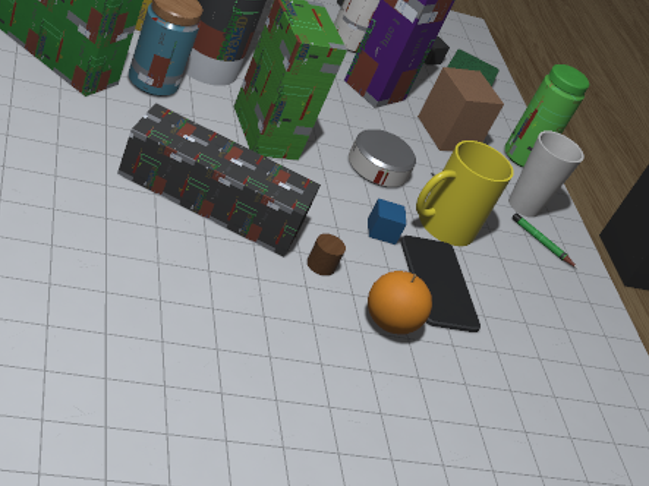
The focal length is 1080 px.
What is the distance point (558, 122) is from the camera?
151.6 cm

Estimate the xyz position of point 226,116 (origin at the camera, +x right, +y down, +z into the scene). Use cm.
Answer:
(-12.7, -16.4, 139.5)

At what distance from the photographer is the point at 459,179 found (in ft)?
4.308

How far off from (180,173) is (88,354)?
0.268 metres

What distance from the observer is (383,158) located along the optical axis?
1389 mm

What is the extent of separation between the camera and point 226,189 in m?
1.197

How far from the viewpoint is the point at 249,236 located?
48.17 inches

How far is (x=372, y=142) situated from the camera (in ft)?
4.621

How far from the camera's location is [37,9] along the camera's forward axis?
4.278ft

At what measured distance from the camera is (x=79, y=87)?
1313 mm

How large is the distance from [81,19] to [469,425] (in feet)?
2.116

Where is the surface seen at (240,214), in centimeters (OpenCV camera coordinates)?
(-9.3, -3.2, 121.0)

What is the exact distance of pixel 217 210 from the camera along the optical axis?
1.216 metres

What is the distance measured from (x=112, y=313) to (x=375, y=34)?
0.637 meters

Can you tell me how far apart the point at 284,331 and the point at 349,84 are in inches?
21.31

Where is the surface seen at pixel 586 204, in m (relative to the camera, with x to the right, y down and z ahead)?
(0.686, -0.102, 2.855)
